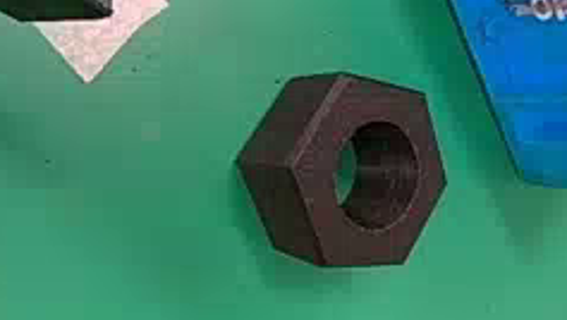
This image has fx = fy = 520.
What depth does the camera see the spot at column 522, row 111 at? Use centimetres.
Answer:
approx. 31.8cm
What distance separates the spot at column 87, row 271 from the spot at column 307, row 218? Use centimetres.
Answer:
approx. 9.2cm
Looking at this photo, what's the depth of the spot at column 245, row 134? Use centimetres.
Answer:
approx. 25.3cm
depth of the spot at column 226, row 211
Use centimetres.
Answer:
approx. 24.9cm
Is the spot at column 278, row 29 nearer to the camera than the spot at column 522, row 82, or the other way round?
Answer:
the spot at column 278, row 29
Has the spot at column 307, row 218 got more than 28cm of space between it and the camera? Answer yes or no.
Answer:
no
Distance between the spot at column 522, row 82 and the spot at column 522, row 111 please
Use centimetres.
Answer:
approx. 1.8cm
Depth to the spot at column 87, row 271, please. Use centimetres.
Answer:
approx. 22.1cm
